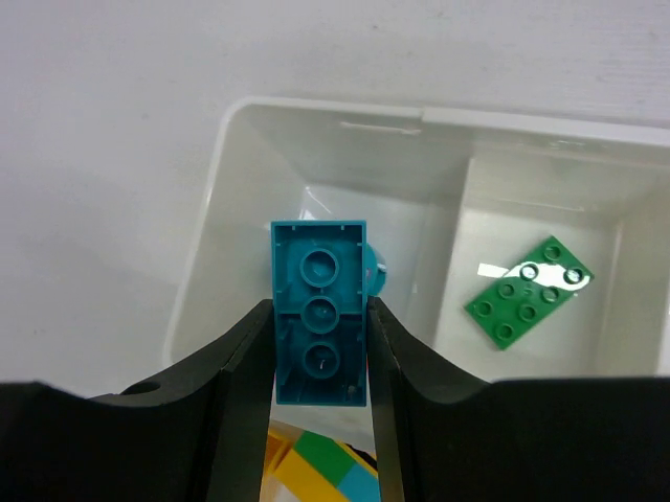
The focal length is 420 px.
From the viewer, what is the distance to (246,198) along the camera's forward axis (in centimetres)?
22.4

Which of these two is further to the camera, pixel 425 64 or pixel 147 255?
pixel 147 255

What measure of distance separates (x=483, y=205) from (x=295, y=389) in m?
0.166

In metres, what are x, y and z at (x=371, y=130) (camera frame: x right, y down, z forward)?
(0.016, -0.059, 0.198)

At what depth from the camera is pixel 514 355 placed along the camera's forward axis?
0.777 feet

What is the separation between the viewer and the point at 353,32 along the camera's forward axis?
0.970 feet

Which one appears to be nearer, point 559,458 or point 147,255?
point 559,458

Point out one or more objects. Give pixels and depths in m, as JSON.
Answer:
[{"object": "white three-compartment tray", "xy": [325, 107], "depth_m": 0.191}, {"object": "teal-blue brick", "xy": [319, 315], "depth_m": 0.145}, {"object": "green flat plate", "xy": [529, 291], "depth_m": 0.228}]

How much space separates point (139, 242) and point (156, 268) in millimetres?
26

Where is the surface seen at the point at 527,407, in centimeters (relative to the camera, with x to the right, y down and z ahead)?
(1.5, 1.2, 3.2)

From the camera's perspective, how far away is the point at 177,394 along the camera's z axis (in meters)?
0.068

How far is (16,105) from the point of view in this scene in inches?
14.62

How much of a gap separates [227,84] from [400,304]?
0.696ft

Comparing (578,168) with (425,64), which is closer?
(578,168)

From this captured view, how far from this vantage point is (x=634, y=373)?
0.179 metres

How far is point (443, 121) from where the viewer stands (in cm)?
17.4

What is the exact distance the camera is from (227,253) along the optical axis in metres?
0.217

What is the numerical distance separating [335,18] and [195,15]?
12.1cm
